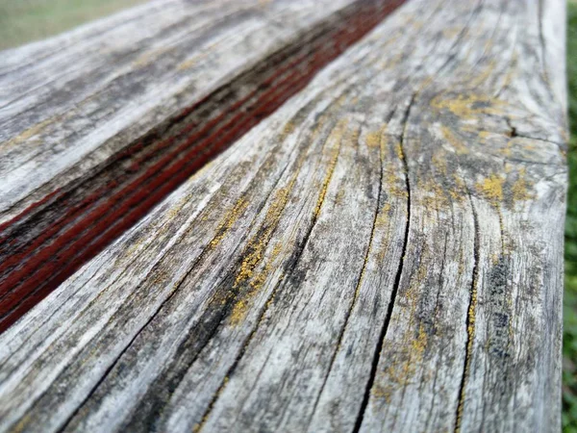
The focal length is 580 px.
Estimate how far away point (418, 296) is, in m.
0.155
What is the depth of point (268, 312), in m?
0.150
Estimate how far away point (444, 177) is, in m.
0.198
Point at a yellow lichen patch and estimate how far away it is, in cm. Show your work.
Pixel: (258, 252)
Opposite edges: (233, 323), (294, 175)
Size in pixels = √((294 - 233)² + (323 - 175)²) = 160 px
Actual size ≈ 4.5 cm
Distance = focal length × actual size / size in pixels = 580 × 4.5 / 160 = 16.3 cm
